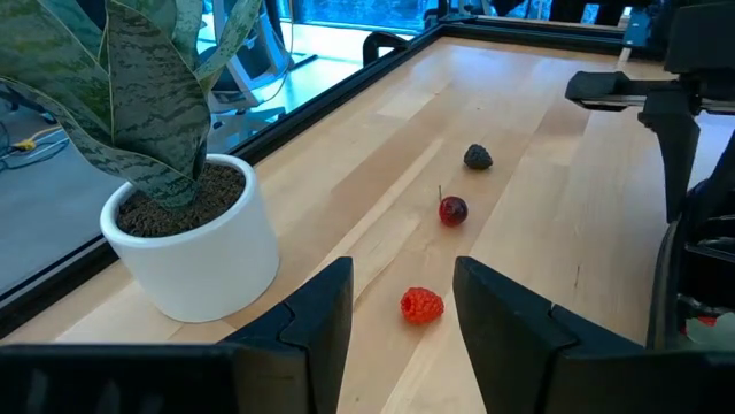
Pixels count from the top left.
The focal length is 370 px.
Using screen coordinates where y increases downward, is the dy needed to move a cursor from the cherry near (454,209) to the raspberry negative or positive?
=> Positive
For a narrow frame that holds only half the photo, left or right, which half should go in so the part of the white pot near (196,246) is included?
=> Left
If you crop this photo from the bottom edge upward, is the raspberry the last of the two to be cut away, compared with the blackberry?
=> No
